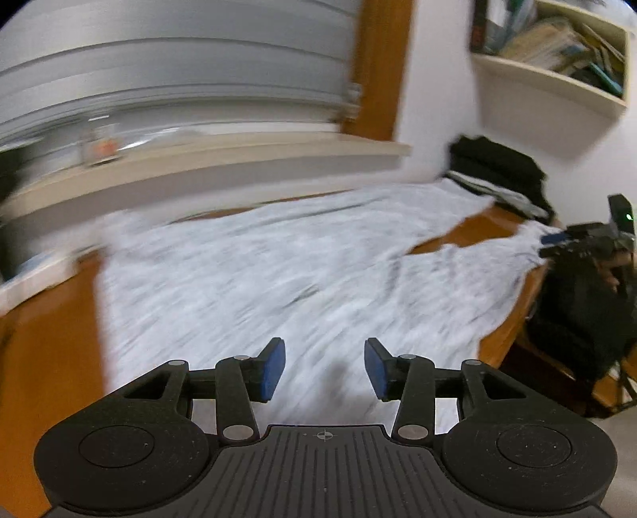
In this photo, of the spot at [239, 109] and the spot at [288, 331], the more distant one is the spot at [239, 109].
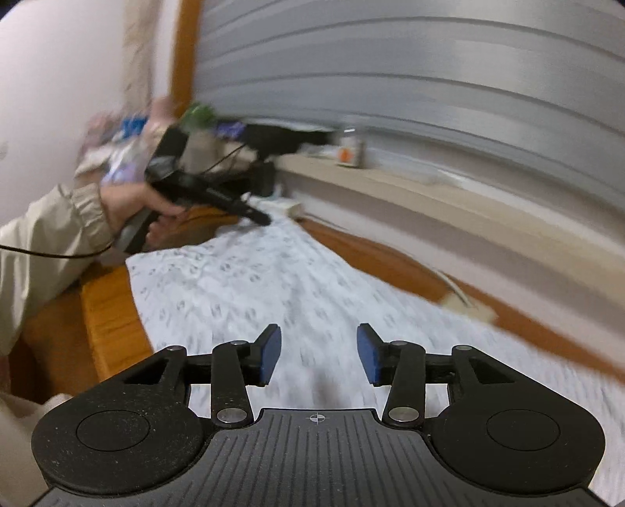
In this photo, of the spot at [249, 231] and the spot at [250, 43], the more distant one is the spot at [250, 43].
